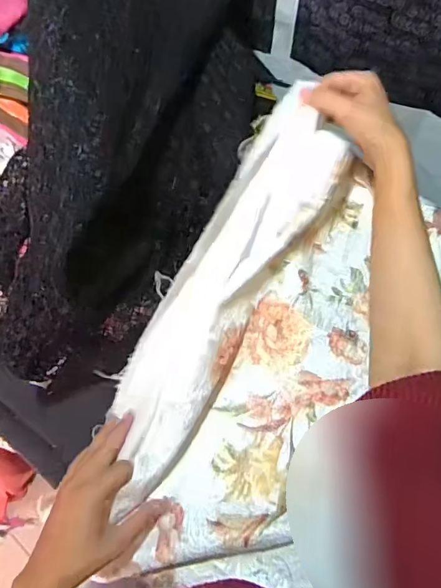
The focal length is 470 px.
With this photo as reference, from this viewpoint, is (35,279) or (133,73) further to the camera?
(133,73)

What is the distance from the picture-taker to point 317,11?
24.12 inches

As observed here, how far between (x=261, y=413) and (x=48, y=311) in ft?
0.76

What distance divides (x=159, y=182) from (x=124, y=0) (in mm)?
161

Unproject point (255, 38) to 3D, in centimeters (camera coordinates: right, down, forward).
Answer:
(5.2, -38.6, 71.1)

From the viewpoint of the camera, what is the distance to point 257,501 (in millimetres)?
437

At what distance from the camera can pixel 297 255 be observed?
49.8cm

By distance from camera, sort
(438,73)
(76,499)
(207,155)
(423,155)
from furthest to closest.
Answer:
(423,155) → (438,73) → (207,155) → (76,499)

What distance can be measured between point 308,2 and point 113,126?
14.83 inches

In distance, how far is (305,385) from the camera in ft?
1.55

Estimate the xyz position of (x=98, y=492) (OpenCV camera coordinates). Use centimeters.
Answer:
(-10.6, 17.2, 41.0)

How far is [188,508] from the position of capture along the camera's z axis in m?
0.44

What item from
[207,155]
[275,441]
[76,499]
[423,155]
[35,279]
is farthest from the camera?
[423,155]

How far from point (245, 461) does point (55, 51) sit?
39.9 centimetres

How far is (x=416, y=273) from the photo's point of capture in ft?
1.33

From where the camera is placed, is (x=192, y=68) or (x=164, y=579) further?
(x=192, y=68)

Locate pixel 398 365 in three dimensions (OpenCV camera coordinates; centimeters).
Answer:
(14.5, 5.8, 38.4)

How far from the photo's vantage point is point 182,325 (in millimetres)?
456

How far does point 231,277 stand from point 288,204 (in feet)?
0.32

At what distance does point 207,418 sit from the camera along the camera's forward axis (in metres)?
0.48

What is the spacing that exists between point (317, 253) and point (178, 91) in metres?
0.22

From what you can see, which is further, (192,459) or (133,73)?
(192,459)

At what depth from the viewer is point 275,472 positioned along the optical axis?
1.473ft
